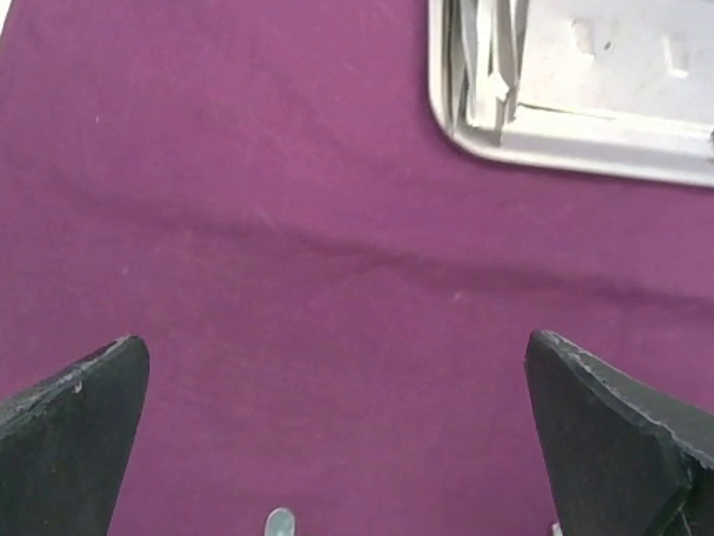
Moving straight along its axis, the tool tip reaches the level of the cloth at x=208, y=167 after 13.7 cm.
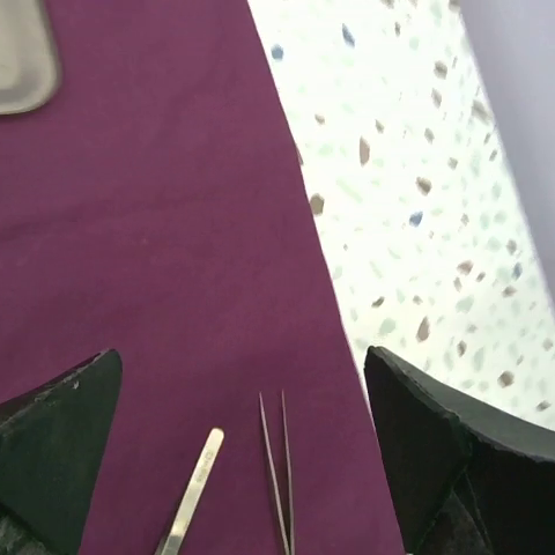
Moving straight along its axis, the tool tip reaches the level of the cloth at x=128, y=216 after 14.2 cm.
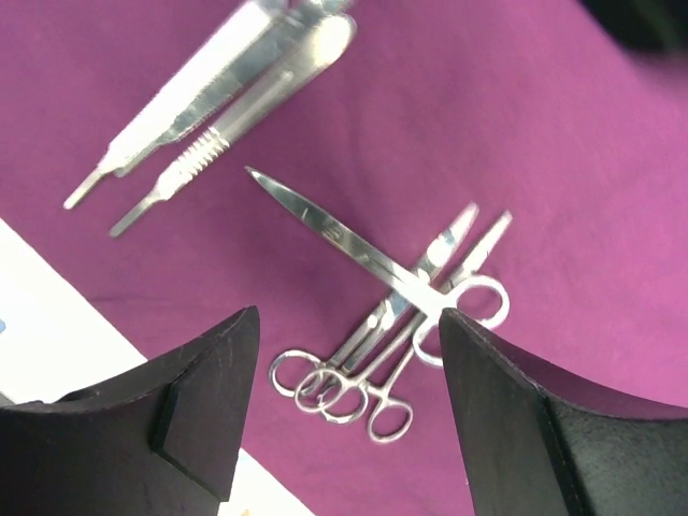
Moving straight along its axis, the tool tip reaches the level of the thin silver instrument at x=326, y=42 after 9.2 cm.
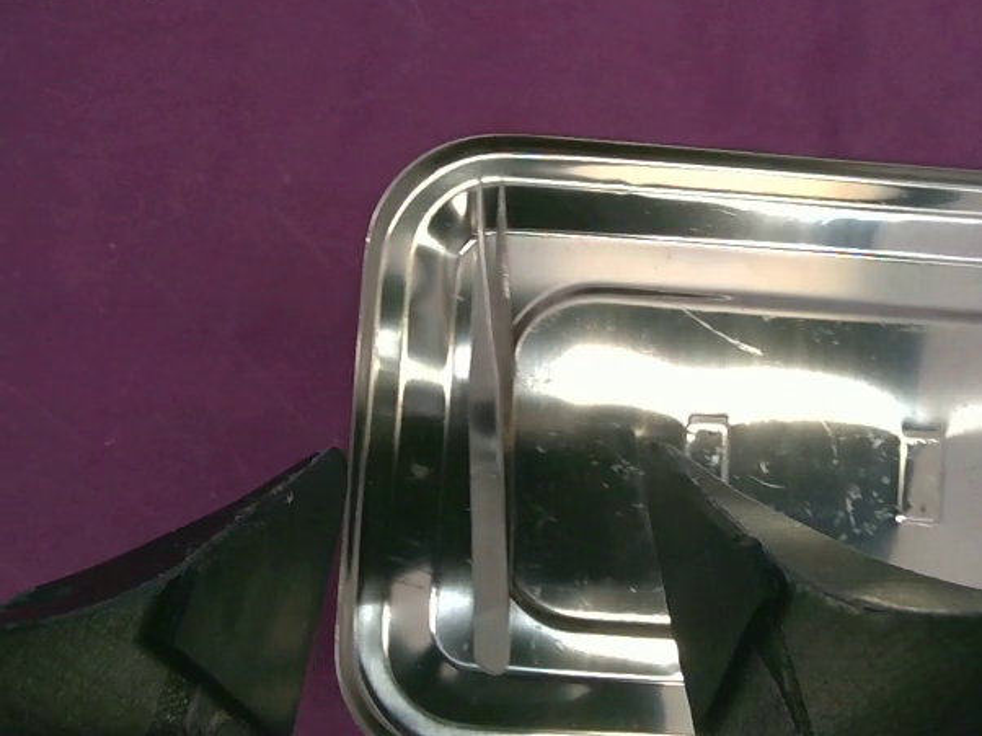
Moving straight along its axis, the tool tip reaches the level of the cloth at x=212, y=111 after 8.2 cm.
